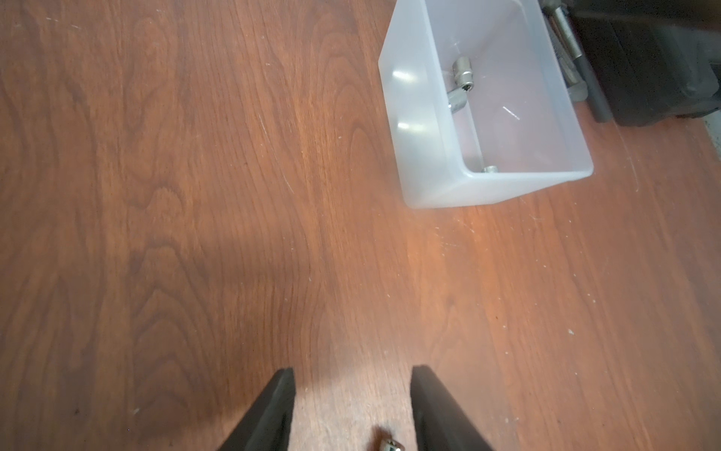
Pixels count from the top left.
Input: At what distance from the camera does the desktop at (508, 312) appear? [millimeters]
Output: 210 mm
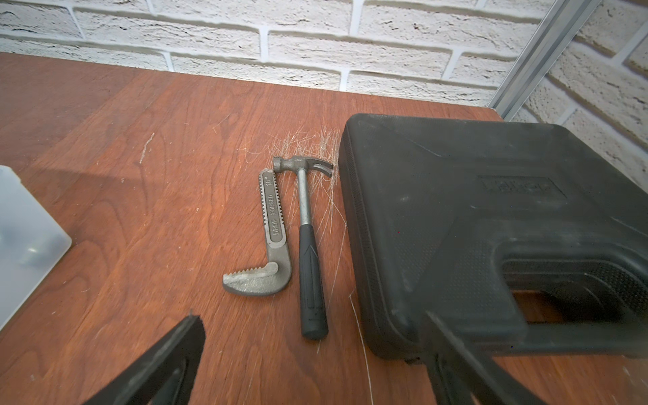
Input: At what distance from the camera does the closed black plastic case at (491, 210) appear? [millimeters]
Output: 154 mm
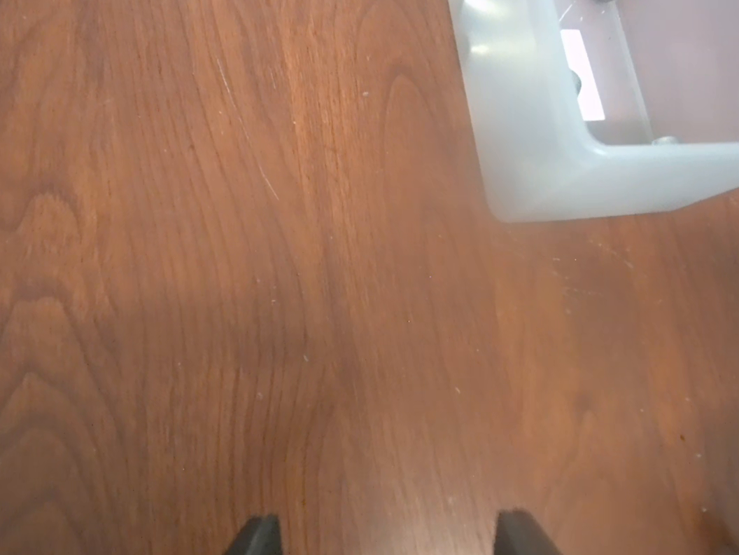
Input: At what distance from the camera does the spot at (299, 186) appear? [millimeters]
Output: 180 mm
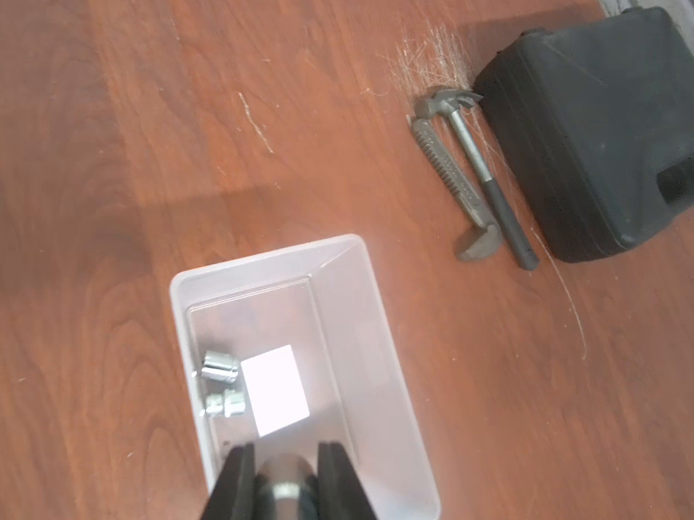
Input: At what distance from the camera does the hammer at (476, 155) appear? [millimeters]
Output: 368 mm
